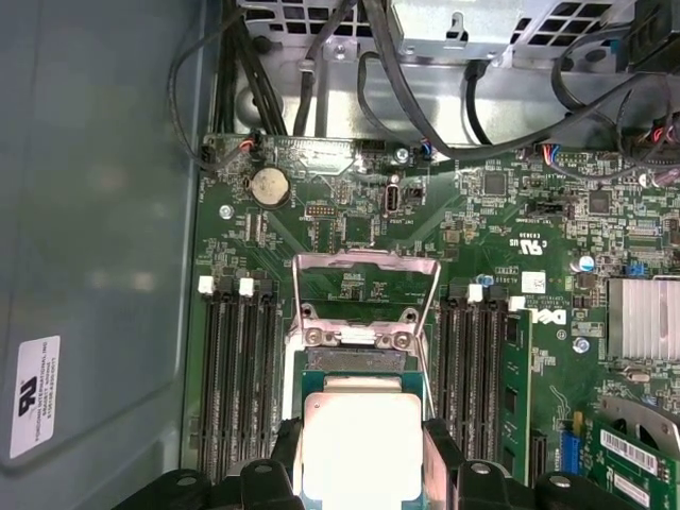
the green memory stick seen at x=516, y=387 distance from lens	20 cm
the spot at pixel x=553, y=186 depth value	23 cm
deeper of the spot at pixel x=241, y=346 and the cpu seen at x=361, y=438	The spot at pixel x=241, y=346
farther object (the spot at pixel x=347, y=357 | the spot at pixel x=635, y=310)	The spot at pixel x=635, y=310
depth order the spot at pixel x=523, y=455 vs the spot at pixel x=624, y=141 - farther	The spot at pixel x=624, y=141
the spot at pixel x=299, y=438 camera distance	13 cm
the cpu seen at x=361, y=438 ↔ the green memory stick seen at x=516, y=387 distance	9 cm
